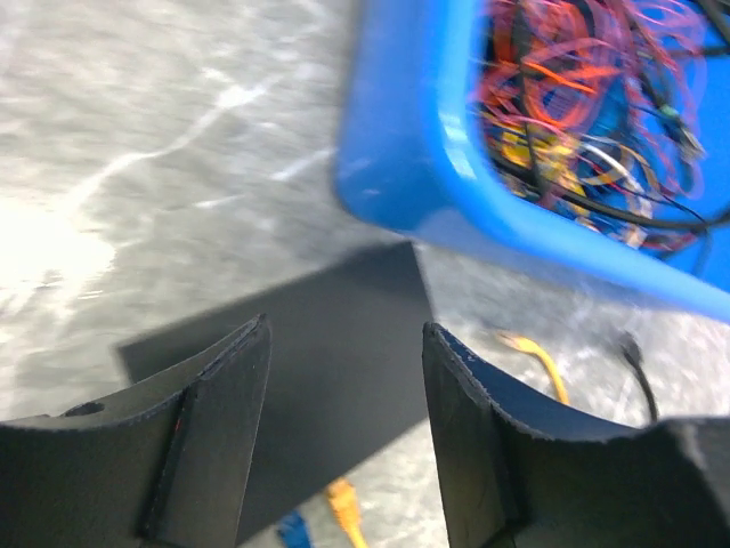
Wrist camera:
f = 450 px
### Straight-line distance, gripper fingertips to the blue bin @ column 416, row 176? A rough figure will do. Don't use digits.
Seven centimetres.

